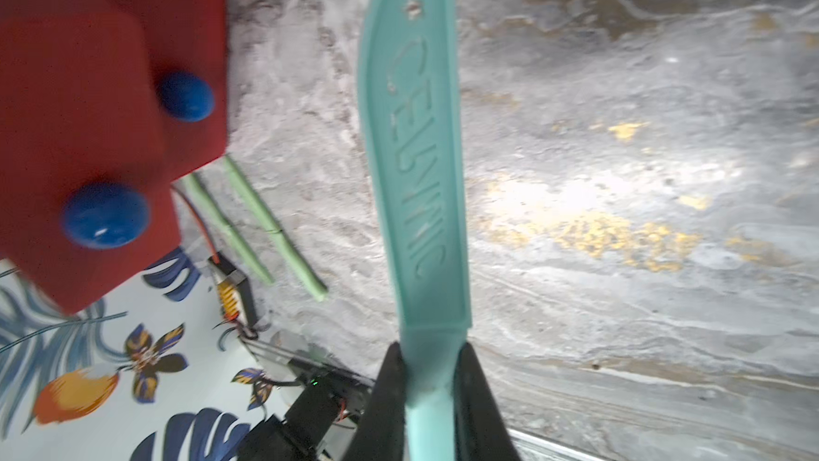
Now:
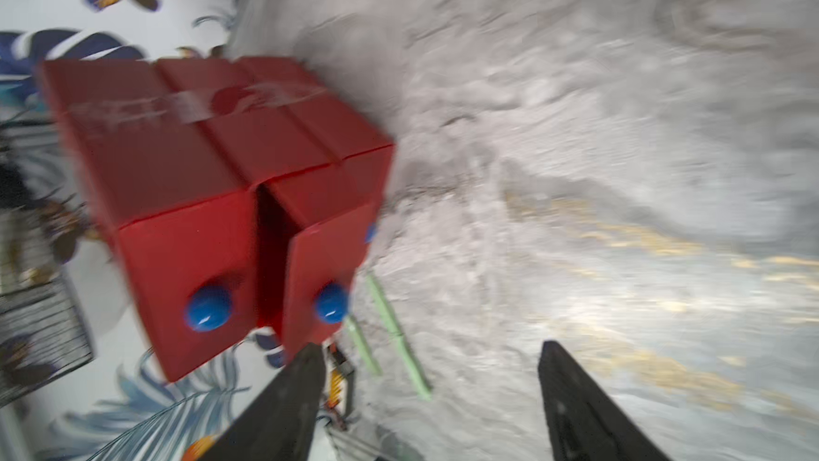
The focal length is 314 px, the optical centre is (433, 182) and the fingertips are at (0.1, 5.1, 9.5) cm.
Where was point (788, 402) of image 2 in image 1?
[754, 248]
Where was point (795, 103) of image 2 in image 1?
out of view
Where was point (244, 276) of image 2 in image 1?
out of view
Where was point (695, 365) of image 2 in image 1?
[637, 217]
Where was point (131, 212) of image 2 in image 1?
out of view
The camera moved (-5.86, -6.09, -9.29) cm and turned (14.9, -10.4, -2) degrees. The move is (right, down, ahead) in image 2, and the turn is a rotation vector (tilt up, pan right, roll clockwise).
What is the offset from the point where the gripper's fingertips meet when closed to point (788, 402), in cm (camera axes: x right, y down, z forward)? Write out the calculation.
Same point in image 1: (754, 248)
Lens distortion: small
With the camera's turn undone = (754, 248) rotated by (-14.9, 10.4, 2) degrees = (949, 391)
Shift in x = 949 - 788 = 161 px
Pixels from centre = 949 - 433 = 516 px
Depth = (focal length * move right - pixels from centre * move ahead) / shift = (314 * (-5.86) - 516 * (-9.29)) / 161 = (-1840.04 - (-4793.64)) / 161 = 2953.6 / 161 = 18.3 cm
Right of the camera: about 20.7 cm
Down from the camera: about 11.9 cm
Offset = (right, down, depth) - fingertips = (20.7, 11.9, 18.3) - (0.1, 5.1, 9.5) = (20.6, 6.8, 8.8) cm
Would closing now pinch that exact spot? no
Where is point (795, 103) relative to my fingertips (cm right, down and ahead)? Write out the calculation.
Same point in image 1: out of view, so can't triangulate
Estimated depth: about 15.1 cm
Right of the camera: about 17.5 cm
Down from the camera: about -3.6 cm
Offset = (right, down, depth) - fingertips = (17.5, -3.6, 15.1) - (0.1, 5.1, 9.5) = (17.4, -8.7, 5.6) cm
Would closing now pinch that exact spot? no
